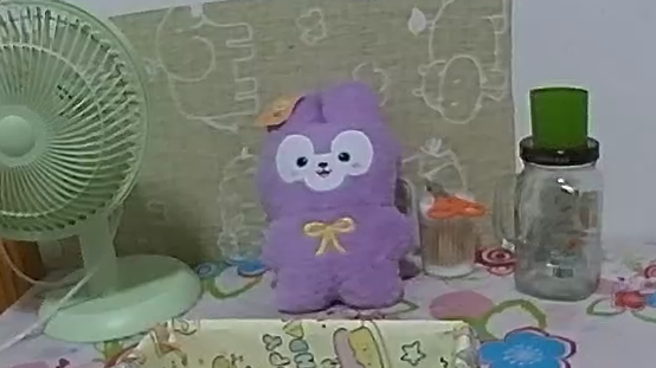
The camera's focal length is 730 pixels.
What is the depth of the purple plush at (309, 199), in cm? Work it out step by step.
Actual size ≈ 12.6 cm
Opposite edges: (262, 203), (394, 192)
Size in the image = √((394 - 262)² + (203 - 192)²) = 132 px
Distance from the camera = focal length × actual size / size in the image = 730 × 12.6 / 132 = 69.7 cm
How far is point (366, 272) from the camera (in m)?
0.665
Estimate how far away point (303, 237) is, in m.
0.661
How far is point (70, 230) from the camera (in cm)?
61.0
